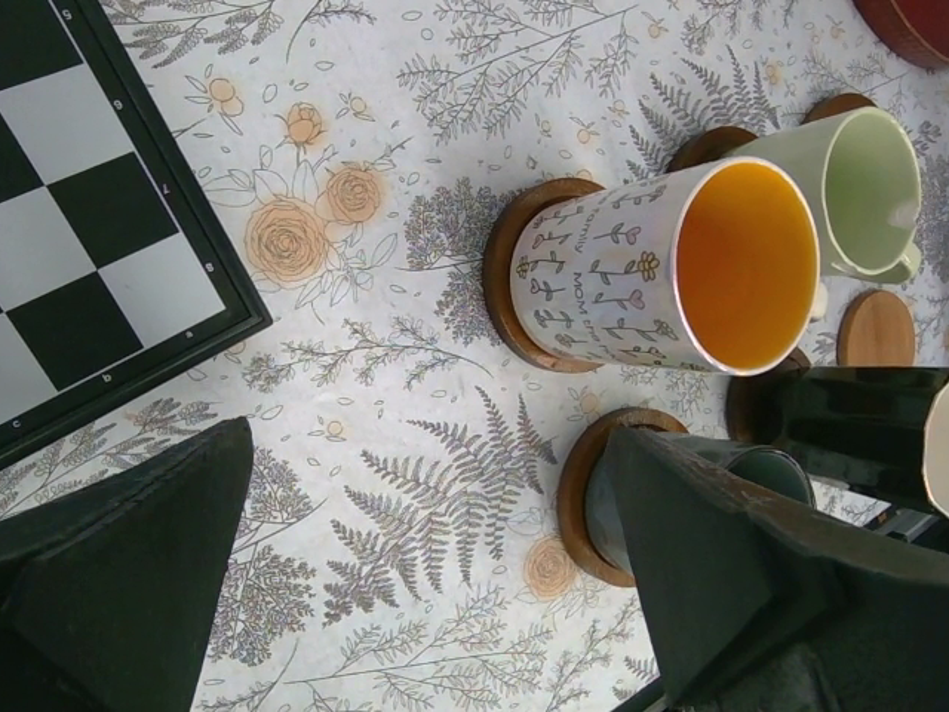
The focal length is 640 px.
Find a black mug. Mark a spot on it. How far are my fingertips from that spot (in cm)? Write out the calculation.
Where the fingertips would meet: at (431, 443), depth: about 14.9 cm
Black mug: at (893, 430), depth: about 34.7 cm
Forward = object depth - fingertip depth = 34.7 - 14.9 = 19.8 cm
Right of the fingertips: about 25.1 cm
Down from the fingertips: about 1.9 cm
Distance = sqrt(forward^2 + right^2 + down^2) = sqrt(19.8^2 + 25.1^2 + 1.9^2) = 32.0 cm
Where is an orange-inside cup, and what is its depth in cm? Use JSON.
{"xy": [745, 252], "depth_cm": 29.1}
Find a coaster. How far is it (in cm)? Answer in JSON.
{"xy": [592, 456], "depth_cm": 37.5}
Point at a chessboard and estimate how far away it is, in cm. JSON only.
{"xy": [28, 282], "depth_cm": 23.9}
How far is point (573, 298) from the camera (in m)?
0.289
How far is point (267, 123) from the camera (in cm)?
29.3
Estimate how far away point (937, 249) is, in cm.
53.3
